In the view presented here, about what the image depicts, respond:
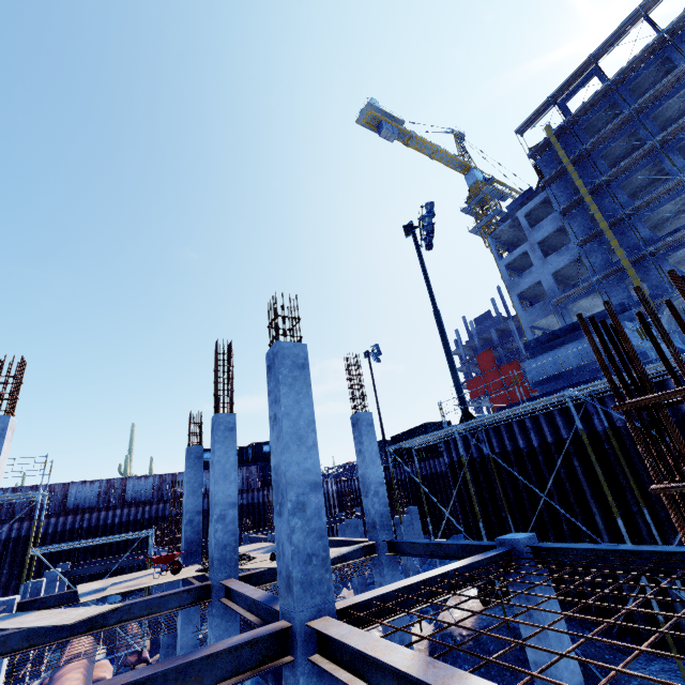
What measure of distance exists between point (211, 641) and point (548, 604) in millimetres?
7403

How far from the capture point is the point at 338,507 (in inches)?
1586

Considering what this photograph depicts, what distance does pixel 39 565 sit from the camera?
23.8m

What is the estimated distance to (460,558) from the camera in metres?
8.55

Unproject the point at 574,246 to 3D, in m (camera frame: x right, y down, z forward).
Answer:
(22.58, -9.33, 33.38)

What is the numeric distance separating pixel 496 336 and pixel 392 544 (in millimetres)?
63398

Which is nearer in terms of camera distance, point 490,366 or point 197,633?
point 197,633

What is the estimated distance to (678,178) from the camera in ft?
85.0

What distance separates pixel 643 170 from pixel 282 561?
4041 centimetres

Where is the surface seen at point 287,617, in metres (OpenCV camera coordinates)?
(-0.76, 3.78, 4.72)

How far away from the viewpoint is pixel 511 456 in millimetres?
12008

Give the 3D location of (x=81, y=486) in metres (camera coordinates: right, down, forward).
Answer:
(-21.65, 11.96, 28.45)

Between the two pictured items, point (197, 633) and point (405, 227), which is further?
point (405, 227)

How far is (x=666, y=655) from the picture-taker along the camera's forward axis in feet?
9.33

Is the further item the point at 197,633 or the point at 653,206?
the point at 653,206

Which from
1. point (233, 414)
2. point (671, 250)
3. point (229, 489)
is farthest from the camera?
point (671, 250)

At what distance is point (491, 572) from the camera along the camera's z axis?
22.1 feet

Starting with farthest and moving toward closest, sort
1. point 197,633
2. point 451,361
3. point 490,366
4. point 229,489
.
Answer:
point 490,366 → point 451,361 → point 197,633 → point 229,489

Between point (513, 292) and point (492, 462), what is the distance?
31.0 m

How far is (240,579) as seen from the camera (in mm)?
8797

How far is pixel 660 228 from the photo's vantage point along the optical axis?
31.4 m

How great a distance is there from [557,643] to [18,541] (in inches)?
1285

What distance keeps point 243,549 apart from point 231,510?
6.64 m
